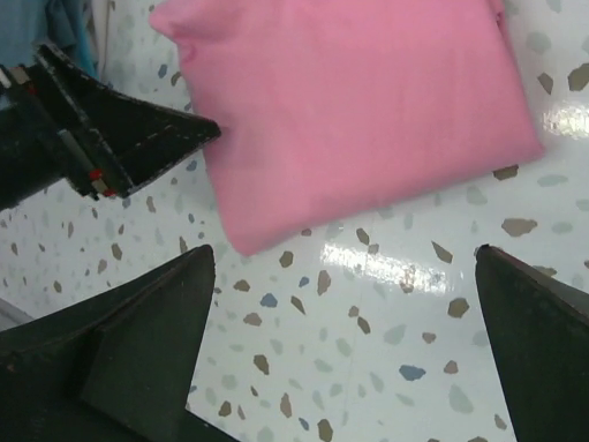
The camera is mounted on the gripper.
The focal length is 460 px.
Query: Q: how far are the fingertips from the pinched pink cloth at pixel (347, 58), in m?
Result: 0.199 metres
